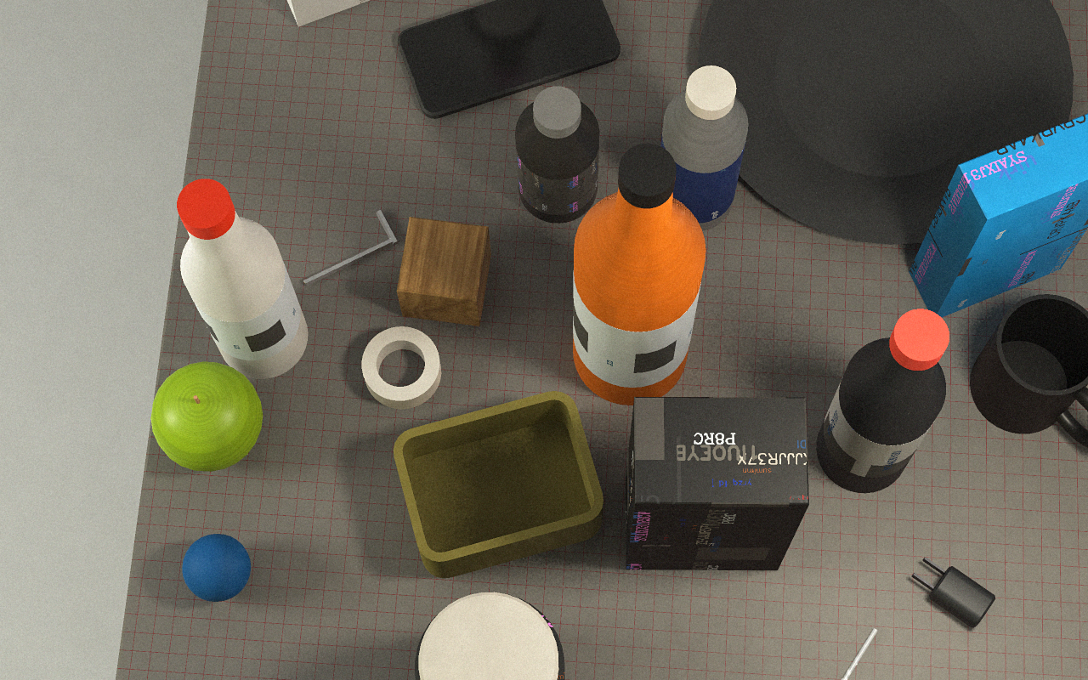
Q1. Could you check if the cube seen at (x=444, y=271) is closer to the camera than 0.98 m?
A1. no

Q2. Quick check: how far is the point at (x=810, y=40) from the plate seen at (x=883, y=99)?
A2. 0.07 m

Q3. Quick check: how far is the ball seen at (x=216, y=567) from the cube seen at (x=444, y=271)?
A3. 0.24 m

